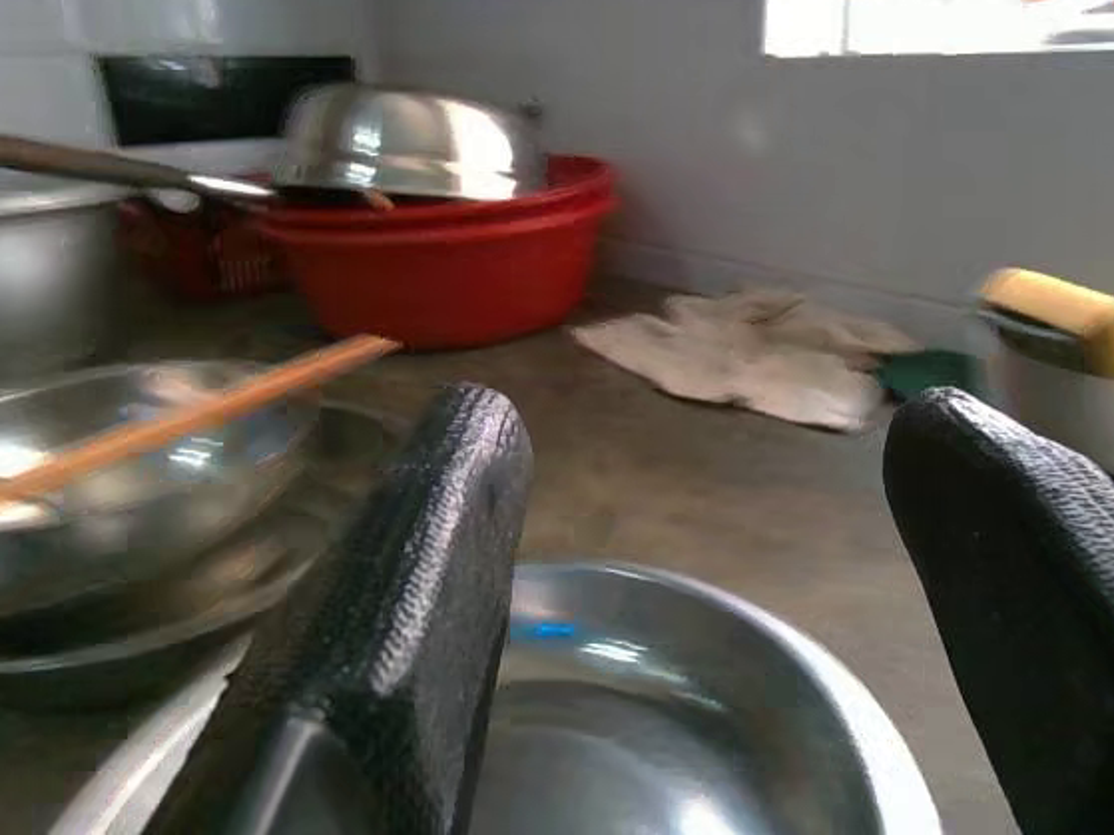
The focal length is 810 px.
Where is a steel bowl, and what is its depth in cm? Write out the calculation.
Pixel: (409, 146)
Edge pixels: (287, 143), (533, 143)
Size in the image = 533 - 287 = 246 px
Physical size: about 17.6 cm
Distance from the camera = focal length * physical size / size in the image = 810 * 17.6 / 246 = 58.0 cm
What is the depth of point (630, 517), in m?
0.35
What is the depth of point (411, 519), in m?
0.07
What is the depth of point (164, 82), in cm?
84.4
